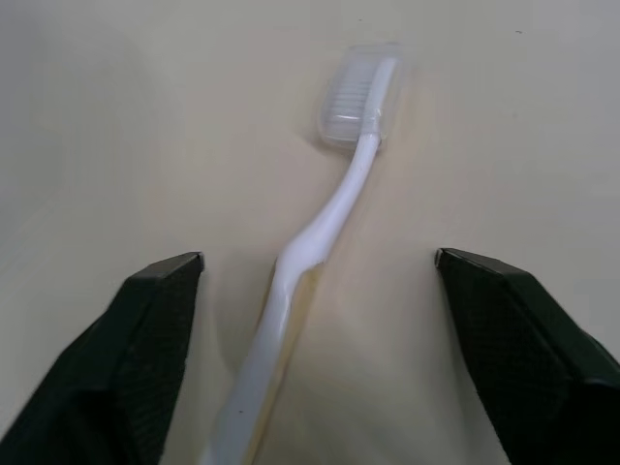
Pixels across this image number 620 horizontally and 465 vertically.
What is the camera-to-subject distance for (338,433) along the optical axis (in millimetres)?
85

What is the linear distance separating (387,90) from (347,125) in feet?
0.051

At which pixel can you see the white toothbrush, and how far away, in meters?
[334,208], 0.096 meters

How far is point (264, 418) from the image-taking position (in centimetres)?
8.5

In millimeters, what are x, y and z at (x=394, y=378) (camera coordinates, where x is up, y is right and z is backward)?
(-34, 21, -88)

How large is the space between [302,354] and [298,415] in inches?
0.53

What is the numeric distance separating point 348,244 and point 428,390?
0.132ft

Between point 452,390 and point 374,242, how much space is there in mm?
40

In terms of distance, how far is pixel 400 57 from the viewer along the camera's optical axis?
0.126m

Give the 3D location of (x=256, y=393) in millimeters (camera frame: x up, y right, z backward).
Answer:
(-33, -10, -79)

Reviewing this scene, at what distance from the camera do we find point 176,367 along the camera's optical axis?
76 millimetres

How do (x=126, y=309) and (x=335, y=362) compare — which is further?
(x=335, y=362)

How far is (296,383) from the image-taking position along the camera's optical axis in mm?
90

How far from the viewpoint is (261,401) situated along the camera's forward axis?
0.260 ft

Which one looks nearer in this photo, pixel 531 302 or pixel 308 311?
pixel 531 302

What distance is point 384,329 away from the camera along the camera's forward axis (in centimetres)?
9.3

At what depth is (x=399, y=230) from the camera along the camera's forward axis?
0.103 metres
